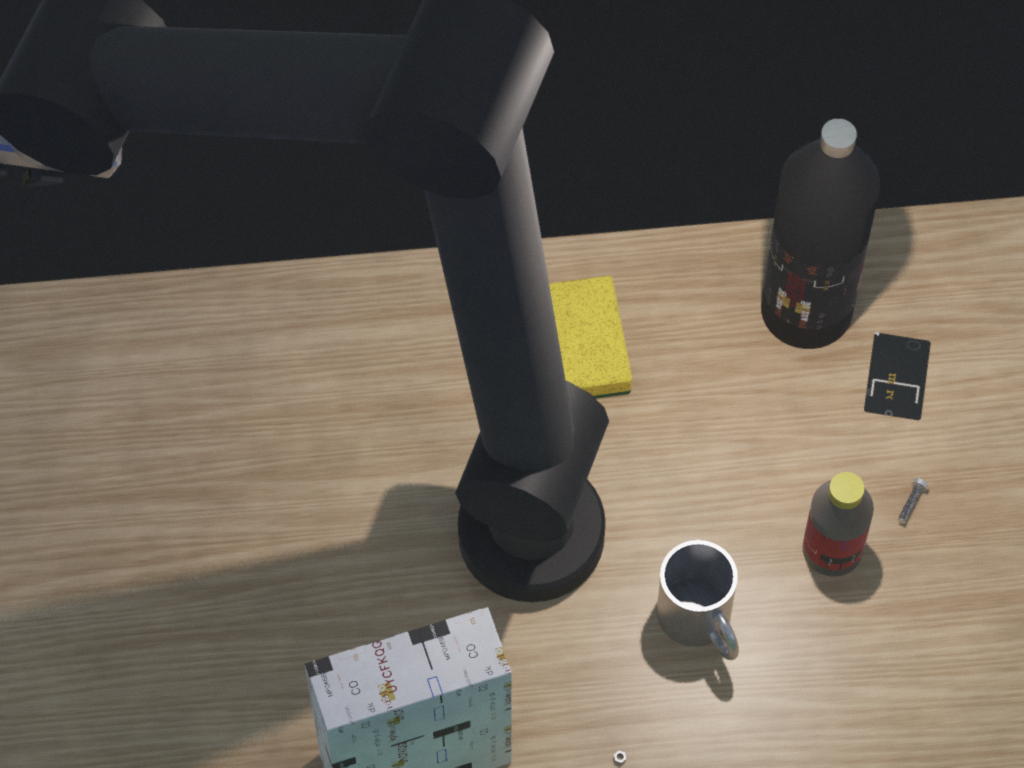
From the viewpoint of this photo, the surface at [471, 523] is 2.66 m away.
Of the box at pixel [416, 699] and the sponge at pixel [591, 336], the one nearer the lens is the box.
The 3D distance between the surface at [611, 370] and the bottle at pixel [838, 525] comes to 0.28 m.
